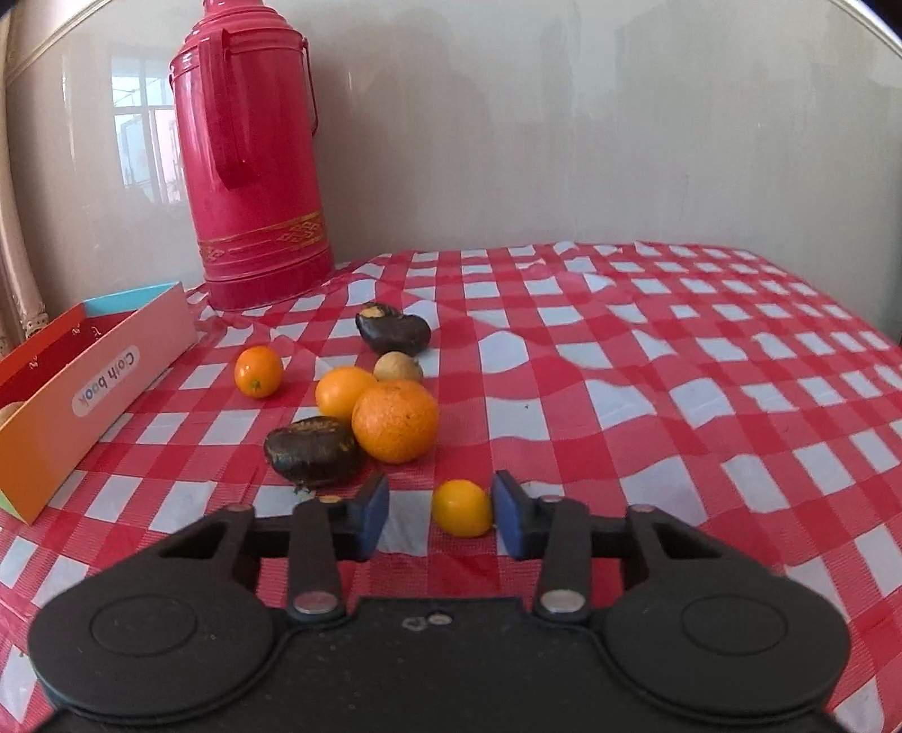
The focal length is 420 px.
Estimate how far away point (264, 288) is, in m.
0.384
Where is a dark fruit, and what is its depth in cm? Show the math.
Pixel: (314, 451)
Edge pixels: (303, 419), (325, 486)
Size in the image = √((325 - 303)² + (486 - 419)²) = 71 px
Real size ≈ 3.1 cm
Depth = focal length · real size / size in the image = 420 · 3.1 / 71 = 18.3 cm
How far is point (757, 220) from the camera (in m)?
0.465
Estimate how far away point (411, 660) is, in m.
0.046
